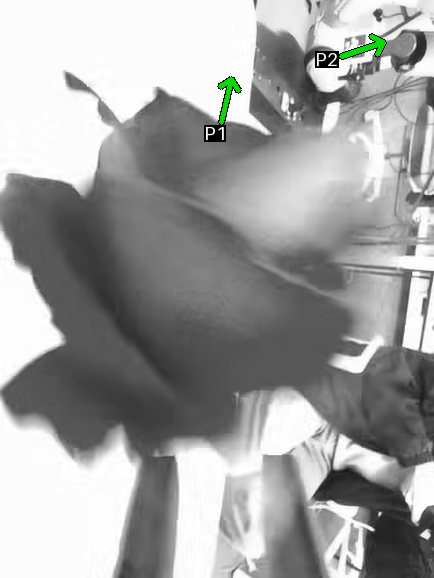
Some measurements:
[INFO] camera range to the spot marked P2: 107.8 cm.
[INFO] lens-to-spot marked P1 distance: 33.8 cm.
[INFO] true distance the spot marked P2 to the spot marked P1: 105.6 cm.
